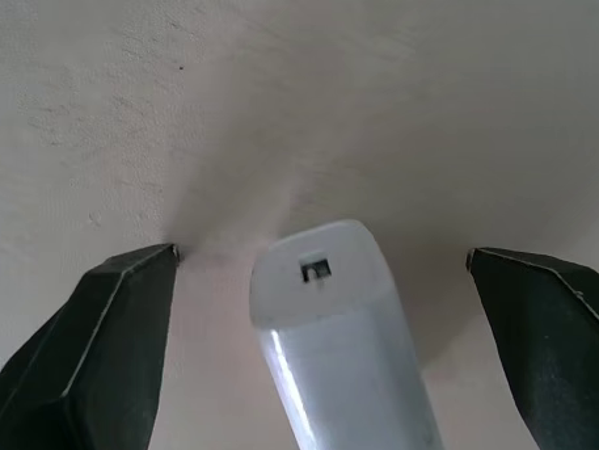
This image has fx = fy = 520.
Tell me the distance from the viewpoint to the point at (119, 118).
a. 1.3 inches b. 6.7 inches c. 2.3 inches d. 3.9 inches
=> d
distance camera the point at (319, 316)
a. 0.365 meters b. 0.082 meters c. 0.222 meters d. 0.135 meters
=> b
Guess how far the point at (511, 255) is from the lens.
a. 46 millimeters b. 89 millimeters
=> b
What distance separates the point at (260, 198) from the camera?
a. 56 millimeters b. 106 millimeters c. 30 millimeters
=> b
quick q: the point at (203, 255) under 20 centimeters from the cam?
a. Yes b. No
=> a
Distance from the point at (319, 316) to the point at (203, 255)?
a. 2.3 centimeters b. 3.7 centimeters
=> b
